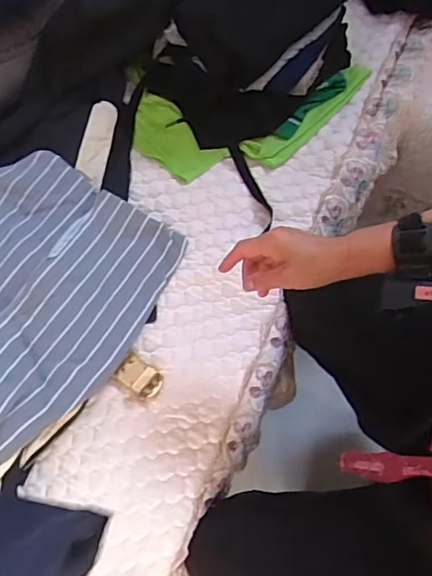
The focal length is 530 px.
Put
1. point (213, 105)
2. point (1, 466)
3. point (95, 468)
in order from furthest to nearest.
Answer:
1. point (213, 105)
2. point (95, 468)
3. point (1, 466)

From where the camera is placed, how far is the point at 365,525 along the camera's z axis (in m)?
0.596

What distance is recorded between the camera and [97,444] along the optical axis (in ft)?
2.075

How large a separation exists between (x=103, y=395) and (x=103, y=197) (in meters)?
0.277

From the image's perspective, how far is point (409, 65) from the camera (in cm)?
86.2

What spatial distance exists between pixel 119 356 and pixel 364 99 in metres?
0.548

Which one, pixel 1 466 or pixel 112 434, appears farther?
pixel 112 434

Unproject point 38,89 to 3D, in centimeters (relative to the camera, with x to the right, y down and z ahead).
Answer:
(-28.5, -32.0, 82.5)

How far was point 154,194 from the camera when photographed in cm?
78.1

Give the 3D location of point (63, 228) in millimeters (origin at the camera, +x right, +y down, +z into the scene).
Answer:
(-210, -82, 714)

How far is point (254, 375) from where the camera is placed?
68.5 cm

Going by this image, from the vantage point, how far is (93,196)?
0.747 m

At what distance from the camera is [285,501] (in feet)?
2.077

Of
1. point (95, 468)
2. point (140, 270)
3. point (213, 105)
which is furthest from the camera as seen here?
point (213, 105)

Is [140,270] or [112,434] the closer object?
[112,434]

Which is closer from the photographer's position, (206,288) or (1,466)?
(1,466)

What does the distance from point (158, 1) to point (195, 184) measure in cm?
29.0

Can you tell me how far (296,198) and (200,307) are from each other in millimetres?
216

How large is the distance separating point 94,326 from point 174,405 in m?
0.141

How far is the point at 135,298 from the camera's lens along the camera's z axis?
27.41 inches

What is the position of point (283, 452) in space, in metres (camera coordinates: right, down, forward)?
(0.122, 0.305, 1.003)

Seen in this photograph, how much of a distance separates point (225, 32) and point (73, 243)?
37.6 cm

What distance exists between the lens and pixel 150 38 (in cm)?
82.4
